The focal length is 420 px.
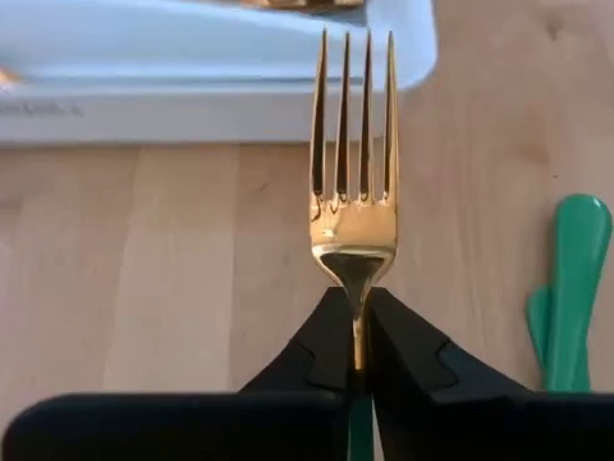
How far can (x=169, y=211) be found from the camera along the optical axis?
0.601ft

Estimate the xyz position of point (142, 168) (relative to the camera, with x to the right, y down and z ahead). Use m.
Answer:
(-0.075, -0.028, 0.192)

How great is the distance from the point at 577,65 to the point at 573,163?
60 millimetres

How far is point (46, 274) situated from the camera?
0.17 metres

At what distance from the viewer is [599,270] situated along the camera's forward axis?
0.524 ft

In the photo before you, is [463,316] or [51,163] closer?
[463,316]

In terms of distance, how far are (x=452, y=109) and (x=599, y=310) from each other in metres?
0.11

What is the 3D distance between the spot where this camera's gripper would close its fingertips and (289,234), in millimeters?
74

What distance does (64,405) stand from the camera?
35mm

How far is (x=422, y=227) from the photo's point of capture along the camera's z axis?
175 mm

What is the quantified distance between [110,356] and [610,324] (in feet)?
0.64

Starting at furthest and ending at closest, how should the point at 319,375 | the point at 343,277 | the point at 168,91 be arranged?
1. the point at 168,91
2. the point at 343,277
3. the point at 319,375

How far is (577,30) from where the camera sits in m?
0.22

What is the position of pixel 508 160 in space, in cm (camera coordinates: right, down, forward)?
(9.3, -3.2, 18.6)

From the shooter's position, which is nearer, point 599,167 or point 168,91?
point 168,91

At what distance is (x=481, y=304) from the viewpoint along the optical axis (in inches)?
6.38

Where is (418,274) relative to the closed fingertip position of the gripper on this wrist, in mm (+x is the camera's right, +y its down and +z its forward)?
(31, -2, 59)

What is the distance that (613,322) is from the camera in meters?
0.16

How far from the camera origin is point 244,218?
180 mm

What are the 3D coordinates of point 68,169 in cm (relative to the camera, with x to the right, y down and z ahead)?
(-10.9, -2.8, 19.3)

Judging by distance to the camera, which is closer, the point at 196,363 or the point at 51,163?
the point at 196,363

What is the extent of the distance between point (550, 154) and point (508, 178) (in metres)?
0.03

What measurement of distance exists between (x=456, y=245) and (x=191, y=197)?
0.12 m

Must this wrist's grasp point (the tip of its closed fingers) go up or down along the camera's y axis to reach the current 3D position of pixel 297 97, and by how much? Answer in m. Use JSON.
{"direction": "up", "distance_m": 0.068}

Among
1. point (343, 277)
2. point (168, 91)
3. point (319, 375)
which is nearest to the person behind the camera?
point (319, 375)

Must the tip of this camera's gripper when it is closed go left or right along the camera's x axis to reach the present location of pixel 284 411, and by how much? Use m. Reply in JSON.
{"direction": "left", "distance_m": 0.017}

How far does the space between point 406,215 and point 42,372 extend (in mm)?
155
